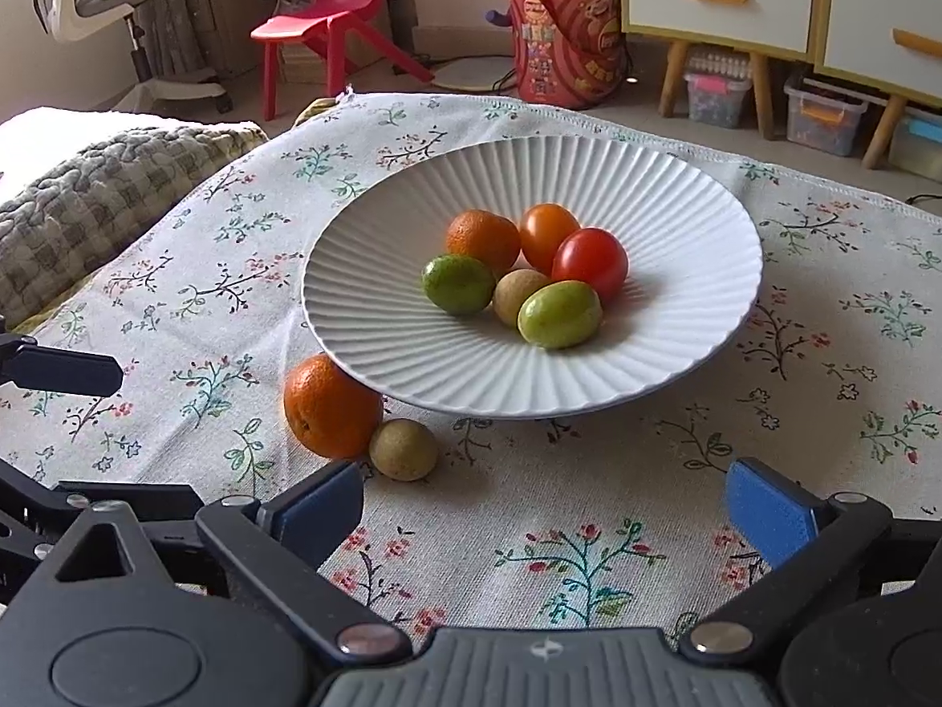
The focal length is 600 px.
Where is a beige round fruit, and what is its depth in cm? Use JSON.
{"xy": [404, 448], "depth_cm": 21.4}
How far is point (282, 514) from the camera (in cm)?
9.1
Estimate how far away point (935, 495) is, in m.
0.200
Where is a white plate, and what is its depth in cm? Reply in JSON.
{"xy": [689, 238], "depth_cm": 28.3}
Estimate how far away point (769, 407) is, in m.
0.241
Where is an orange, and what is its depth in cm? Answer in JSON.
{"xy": [332, 412], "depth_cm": 21.4}
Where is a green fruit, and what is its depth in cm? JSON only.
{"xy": [564, 314], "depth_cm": 24.1}
